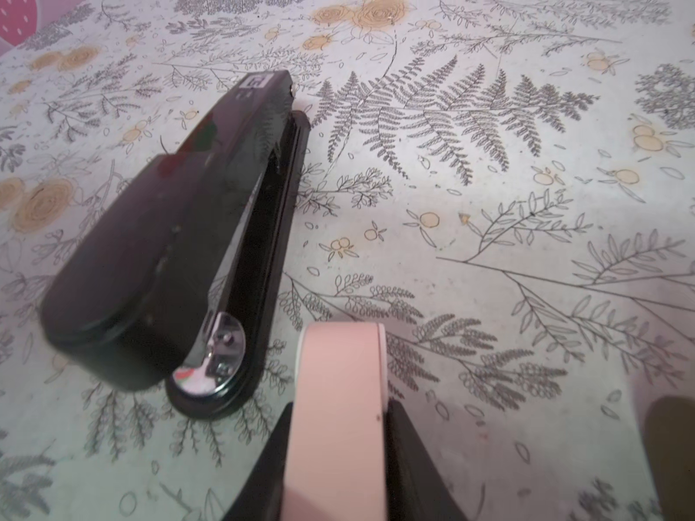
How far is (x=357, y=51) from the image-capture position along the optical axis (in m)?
0.206

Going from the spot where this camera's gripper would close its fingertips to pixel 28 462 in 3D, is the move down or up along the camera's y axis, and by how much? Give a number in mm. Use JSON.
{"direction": "down", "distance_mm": 24}

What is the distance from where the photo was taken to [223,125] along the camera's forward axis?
0.359 ft

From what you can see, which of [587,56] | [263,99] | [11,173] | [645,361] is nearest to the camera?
[645,361]

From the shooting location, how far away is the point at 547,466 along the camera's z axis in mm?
90

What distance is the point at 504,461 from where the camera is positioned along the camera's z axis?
0.301 ft

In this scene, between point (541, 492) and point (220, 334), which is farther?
point (220, 334)

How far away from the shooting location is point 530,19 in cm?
19.5

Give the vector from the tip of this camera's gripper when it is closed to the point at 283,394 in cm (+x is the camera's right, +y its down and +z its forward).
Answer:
(-2.2, -0.2, 1.4)

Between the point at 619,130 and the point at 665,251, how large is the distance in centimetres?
6.4

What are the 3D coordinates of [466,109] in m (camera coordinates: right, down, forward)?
(0.067, -0.080, 0.164)

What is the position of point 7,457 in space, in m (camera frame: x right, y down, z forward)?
(-0.131, 0.071, 0.113)

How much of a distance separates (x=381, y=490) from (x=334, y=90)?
19.7cm

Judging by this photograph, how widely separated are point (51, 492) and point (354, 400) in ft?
0.391

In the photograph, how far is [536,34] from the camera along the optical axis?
18.6cm

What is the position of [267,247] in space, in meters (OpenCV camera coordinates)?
(-0.035, -0.006, 0.128)

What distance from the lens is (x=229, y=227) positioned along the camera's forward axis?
0.317ft

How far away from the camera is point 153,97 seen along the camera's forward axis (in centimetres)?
21.7

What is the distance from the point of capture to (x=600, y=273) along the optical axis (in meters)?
0.113

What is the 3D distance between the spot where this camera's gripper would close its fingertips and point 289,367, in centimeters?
2.9

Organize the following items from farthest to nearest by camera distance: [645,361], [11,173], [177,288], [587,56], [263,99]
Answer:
[11,173] → [587,56] → [263,99] → [645,361] → [177,288]

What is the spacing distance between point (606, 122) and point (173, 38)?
333 millimetres

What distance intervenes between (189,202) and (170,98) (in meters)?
0.188

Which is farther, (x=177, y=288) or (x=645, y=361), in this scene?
(x=645, y=361)

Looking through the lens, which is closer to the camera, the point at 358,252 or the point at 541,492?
the point at 541,492

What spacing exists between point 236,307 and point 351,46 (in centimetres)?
19.4

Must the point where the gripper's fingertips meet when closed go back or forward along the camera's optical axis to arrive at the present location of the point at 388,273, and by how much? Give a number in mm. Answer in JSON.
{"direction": "forward", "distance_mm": 30}
